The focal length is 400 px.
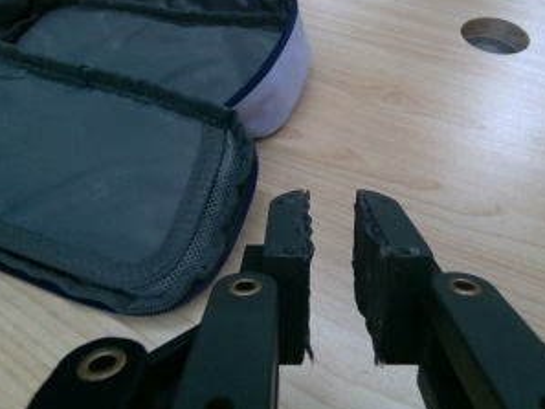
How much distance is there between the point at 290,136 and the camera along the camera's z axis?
0.240m

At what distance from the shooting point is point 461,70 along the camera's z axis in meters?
0.267

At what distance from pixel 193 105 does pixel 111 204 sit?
0.065 m

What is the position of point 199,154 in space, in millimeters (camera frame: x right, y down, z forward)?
(-36, -24, 199)

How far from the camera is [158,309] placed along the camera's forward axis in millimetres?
174

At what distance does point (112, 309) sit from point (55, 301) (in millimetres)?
32

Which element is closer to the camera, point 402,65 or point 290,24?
point 290,24

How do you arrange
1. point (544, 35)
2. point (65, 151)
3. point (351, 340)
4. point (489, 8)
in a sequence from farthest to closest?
point (489, 8) → point (544, 35) → point (65, 151) → point (351, 340)

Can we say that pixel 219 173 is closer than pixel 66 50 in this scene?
Yes

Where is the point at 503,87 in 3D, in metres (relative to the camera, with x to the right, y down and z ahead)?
(0.155, -0.079, 0.255)

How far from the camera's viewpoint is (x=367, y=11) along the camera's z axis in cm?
31.6

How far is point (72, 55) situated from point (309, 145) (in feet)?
0.613

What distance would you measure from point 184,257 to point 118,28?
207mm

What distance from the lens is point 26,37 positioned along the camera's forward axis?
31.1 cm

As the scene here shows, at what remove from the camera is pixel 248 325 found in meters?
0.062

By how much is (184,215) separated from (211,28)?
0.163 m

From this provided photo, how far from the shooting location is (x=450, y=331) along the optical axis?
0.198 feet

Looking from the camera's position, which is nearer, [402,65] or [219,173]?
[219,173]

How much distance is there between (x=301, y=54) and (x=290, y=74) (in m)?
0.020

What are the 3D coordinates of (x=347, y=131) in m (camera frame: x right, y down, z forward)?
(0.046, -0.045, 0.240)

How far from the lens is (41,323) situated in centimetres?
18.2

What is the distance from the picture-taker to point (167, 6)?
30.1 centimetres

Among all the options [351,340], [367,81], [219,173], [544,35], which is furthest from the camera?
[544,35]
